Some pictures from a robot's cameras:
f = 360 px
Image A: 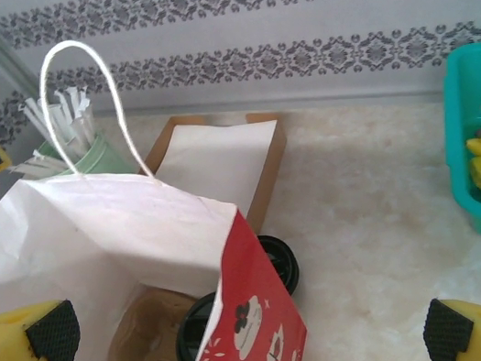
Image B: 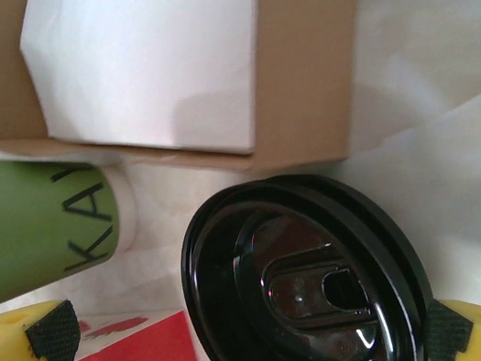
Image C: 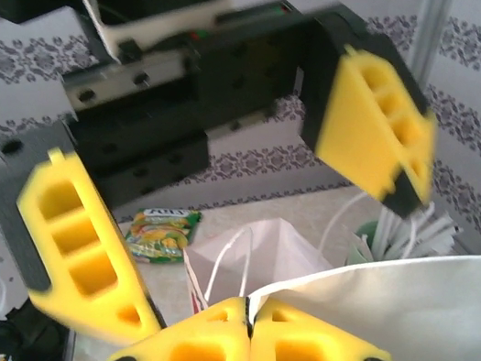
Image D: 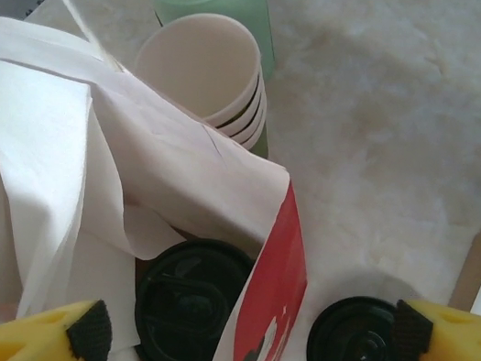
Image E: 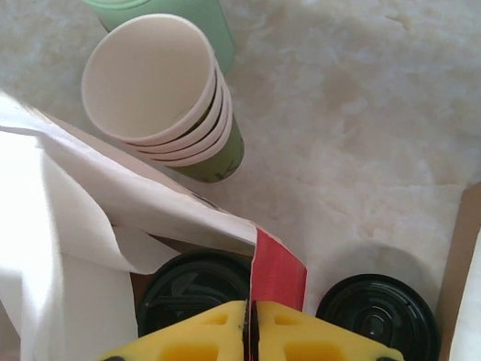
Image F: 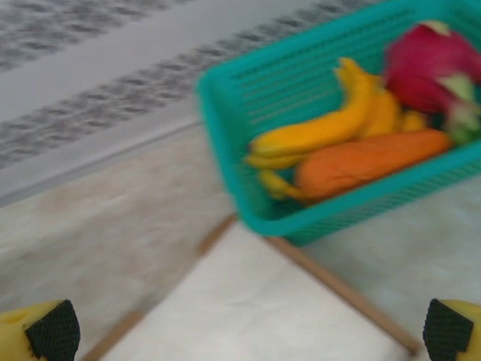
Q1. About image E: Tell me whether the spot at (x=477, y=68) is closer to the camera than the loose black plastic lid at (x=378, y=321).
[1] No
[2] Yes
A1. [1] No

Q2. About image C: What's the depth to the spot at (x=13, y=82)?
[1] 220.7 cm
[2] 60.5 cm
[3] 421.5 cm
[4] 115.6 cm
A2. [2] 60.5 cm

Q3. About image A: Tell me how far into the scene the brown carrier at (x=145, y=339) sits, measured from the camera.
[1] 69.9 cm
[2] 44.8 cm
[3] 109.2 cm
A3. [2] 44.8 cm

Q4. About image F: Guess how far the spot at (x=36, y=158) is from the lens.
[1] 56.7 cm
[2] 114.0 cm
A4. [1] 56.7 cm

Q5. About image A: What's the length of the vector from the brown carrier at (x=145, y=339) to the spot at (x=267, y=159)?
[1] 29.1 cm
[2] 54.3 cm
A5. [1] 29.1 cm

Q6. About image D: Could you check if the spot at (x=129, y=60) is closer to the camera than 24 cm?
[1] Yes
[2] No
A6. [2] No

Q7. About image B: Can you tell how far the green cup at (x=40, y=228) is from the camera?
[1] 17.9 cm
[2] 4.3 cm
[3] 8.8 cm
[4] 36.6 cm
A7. [1] 17.9 cm

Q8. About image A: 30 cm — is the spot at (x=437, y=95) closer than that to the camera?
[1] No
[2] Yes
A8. [1] No

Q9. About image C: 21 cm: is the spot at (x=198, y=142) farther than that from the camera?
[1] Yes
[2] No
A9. [2] No

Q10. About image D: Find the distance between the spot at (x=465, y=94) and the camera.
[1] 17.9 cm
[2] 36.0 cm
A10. [2] 36.0 cm

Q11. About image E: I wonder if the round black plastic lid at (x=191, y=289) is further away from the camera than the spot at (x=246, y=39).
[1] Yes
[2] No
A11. [2] No

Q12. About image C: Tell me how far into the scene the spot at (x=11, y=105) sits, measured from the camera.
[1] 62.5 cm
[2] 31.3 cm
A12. [1] 62.5 cm

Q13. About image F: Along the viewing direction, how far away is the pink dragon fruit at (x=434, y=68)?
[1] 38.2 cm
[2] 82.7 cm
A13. [1] 38.2 cm

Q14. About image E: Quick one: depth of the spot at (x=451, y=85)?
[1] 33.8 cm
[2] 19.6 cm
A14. [1] 33.8 cm

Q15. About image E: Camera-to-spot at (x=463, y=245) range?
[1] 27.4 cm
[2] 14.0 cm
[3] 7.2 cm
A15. [1] 27.4 cm

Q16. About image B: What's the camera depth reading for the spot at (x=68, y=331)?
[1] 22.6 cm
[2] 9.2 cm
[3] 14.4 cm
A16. [2] 9.2 cm

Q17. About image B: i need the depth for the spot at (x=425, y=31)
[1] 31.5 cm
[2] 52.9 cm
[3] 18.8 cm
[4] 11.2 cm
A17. [4] 11.2 cm

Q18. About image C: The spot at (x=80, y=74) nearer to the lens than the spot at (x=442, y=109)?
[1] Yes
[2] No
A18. [1] Yes

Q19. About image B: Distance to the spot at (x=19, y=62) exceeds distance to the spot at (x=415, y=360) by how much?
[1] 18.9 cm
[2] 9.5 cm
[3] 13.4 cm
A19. [3] 13.4 cm

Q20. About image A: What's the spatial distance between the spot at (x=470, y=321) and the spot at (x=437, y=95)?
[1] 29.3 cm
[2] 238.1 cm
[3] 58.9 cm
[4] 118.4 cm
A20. [3] 58.9 cm

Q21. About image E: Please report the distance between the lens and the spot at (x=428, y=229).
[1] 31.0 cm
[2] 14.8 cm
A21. [1] 31.0 cm

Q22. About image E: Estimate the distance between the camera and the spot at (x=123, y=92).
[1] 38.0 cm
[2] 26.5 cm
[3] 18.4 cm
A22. [2] 26.5 cm

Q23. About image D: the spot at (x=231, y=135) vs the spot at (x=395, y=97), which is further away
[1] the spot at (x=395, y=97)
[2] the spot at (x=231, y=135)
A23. [1] the spot at (x=395, y=97)

